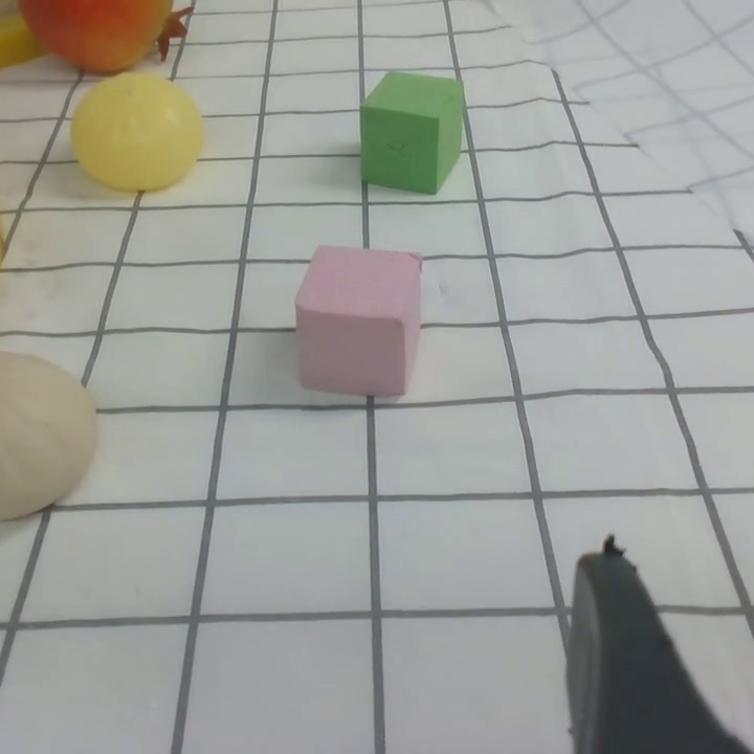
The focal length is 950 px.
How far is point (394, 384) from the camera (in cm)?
30.1
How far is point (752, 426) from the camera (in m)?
0.29
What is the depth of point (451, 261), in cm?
35.7
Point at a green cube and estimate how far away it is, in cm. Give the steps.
Pixel: (414, 103)
Endpoints: (403, 189), (417, 74)
Apparent size = √((417 − 403)² + (189 − 74)²) = 116 px
Real size ≈ 4.7 cm
Depth = focal length × real size ÷ apparent size = 950 × 4.7 ÷ 116 = 38.5 cm
